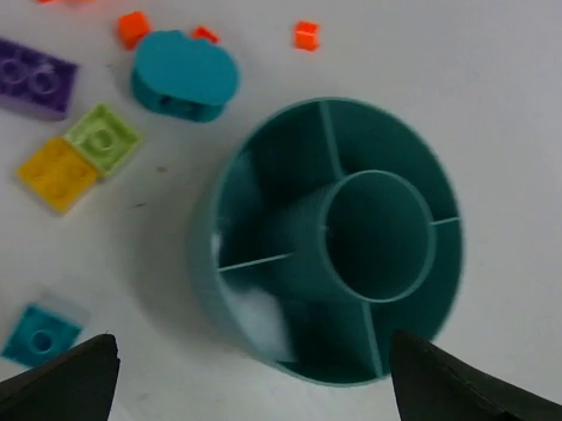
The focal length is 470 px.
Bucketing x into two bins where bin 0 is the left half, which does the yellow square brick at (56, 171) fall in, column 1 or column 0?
column 0

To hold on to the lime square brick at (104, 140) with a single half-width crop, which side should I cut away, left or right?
right

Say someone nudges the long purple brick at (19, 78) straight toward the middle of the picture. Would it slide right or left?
right

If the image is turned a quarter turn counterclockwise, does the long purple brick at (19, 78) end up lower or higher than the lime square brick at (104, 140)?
lower

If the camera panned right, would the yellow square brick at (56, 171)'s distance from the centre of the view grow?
yes

